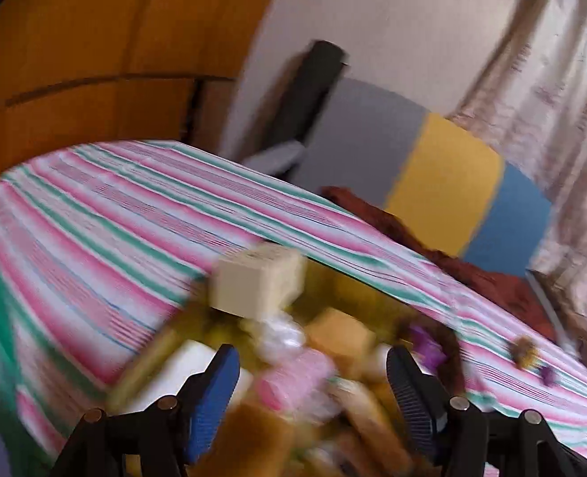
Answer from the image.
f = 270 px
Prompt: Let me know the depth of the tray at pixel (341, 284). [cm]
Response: 31.0 cm

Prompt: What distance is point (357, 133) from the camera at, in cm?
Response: 97.5 cm

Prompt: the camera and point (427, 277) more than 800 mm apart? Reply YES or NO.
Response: NO

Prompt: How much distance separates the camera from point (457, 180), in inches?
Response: 35.9 in

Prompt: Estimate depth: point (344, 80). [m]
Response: 0.961 m

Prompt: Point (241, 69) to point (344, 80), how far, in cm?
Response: 55.9 cm

